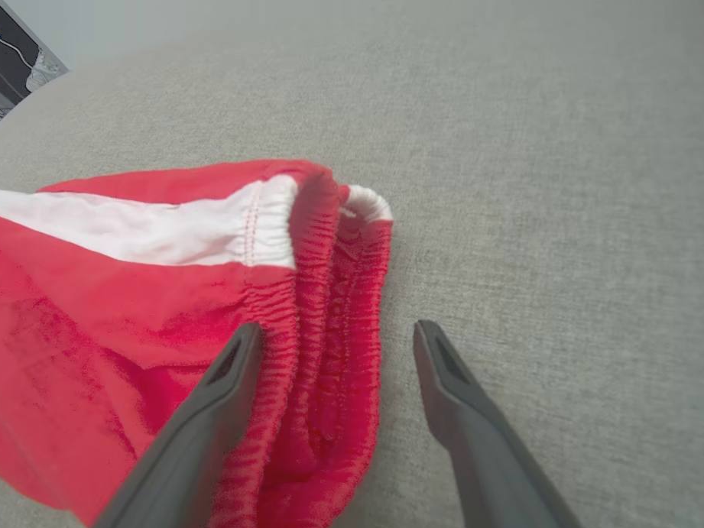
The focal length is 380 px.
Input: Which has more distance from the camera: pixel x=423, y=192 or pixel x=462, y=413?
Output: pixel x=423, y=192
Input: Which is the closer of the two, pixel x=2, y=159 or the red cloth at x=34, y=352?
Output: the red cloth at x=34, y=352
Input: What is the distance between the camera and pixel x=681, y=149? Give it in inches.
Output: 5 inches
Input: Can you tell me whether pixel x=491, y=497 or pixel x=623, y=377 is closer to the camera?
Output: pixel x=491, y=497
